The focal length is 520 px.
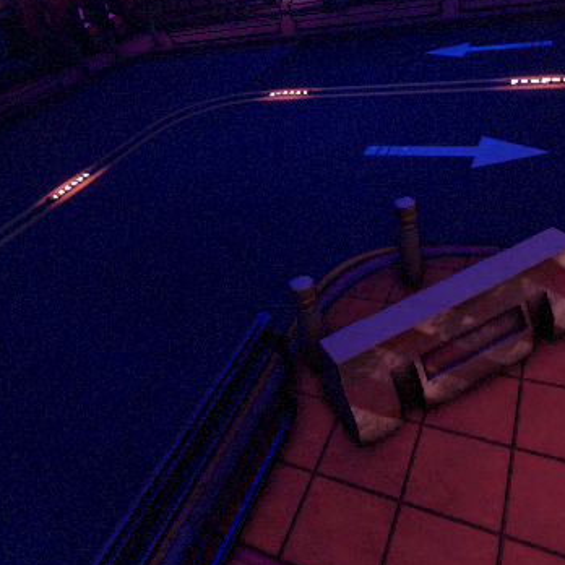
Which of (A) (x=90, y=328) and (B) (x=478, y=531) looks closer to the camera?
(B) (x=478, y=531)

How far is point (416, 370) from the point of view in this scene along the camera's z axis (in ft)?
14.6

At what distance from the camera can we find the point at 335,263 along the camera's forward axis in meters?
6.85

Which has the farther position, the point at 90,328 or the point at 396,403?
the point at 90,328

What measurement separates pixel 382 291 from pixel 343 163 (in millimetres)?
3789

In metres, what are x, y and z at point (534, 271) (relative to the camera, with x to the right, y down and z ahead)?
(2.18, -0.12, 4.56)

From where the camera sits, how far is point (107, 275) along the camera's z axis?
7743mm

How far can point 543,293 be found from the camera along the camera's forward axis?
4717 millimetres

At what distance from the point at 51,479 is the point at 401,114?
8.61 meters

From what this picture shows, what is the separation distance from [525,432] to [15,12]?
891 inches

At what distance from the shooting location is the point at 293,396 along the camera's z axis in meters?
5.08

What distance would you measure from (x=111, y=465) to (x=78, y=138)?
1042 cm

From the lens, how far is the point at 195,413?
3.49 metres

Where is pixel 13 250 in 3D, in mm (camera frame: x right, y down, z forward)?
(-4698, -590, 8960)

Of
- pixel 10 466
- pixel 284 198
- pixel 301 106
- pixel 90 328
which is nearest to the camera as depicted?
pixel 10 466

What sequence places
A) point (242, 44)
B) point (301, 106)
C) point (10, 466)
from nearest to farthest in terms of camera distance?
point (10, 466) → point (301, 106) → point (242, 44)

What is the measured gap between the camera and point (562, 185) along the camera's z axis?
23.6 feet

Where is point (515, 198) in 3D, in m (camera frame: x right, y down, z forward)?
(3.21, -1.19, 7.16)

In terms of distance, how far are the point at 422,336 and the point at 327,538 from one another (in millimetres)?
1667

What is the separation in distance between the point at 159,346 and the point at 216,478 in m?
2.12

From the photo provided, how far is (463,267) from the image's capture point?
19.7 feet

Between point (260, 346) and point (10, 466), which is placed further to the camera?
point (10, 466)

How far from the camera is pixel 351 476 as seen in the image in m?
4.36
